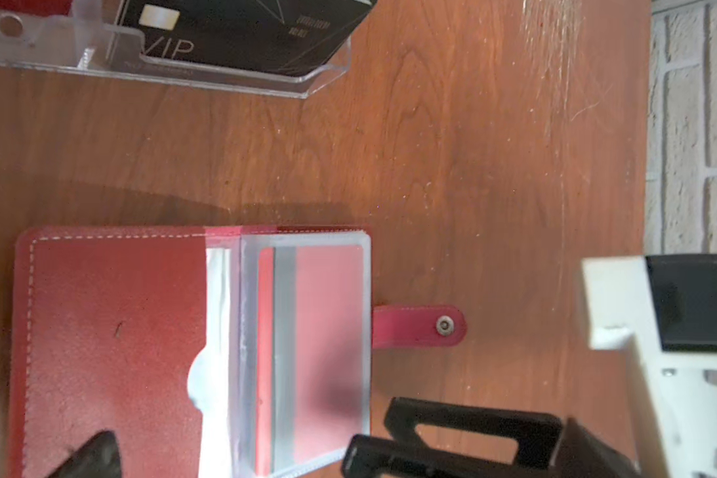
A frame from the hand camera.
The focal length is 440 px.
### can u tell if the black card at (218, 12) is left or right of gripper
left

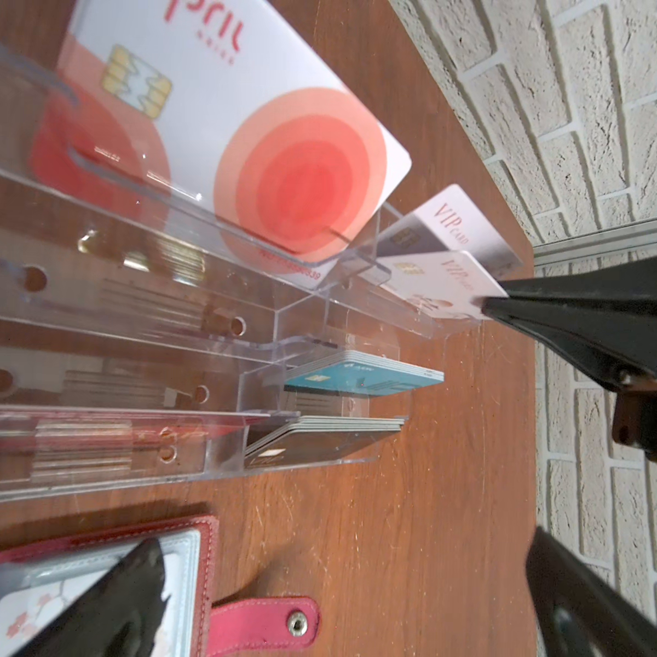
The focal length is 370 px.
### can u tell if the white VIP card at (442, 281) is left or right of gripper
right

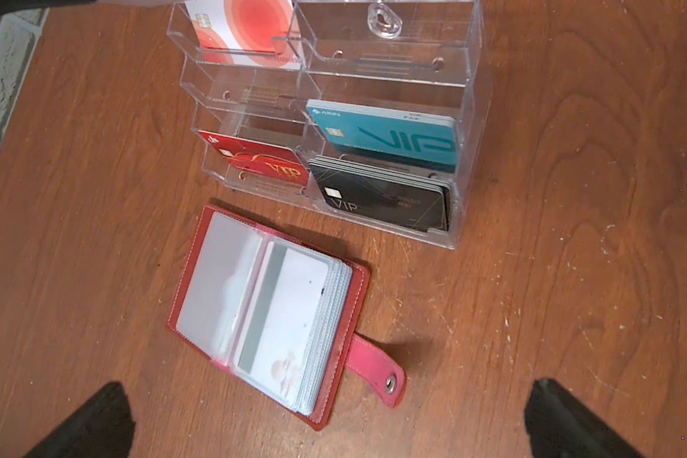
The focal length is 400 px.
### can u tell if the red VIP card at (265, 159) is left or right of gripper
left

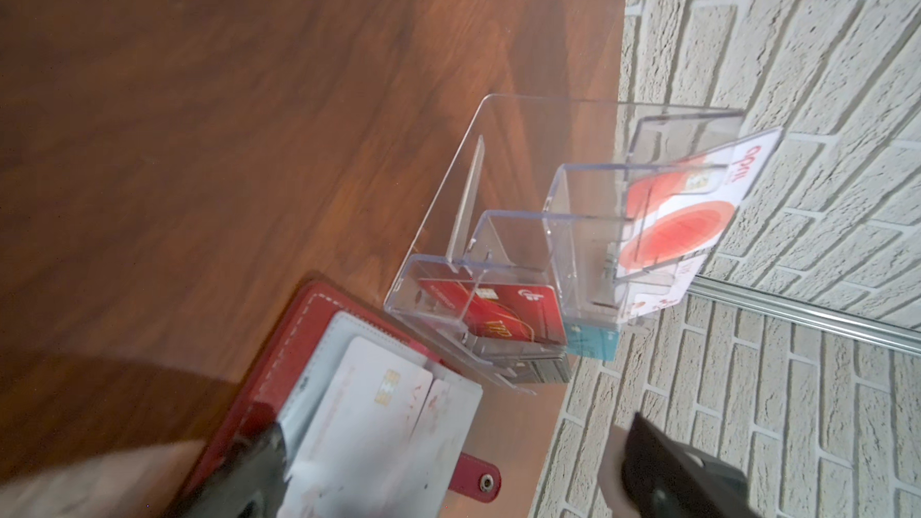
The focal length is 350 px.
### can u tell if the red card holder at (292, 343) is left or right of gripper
left

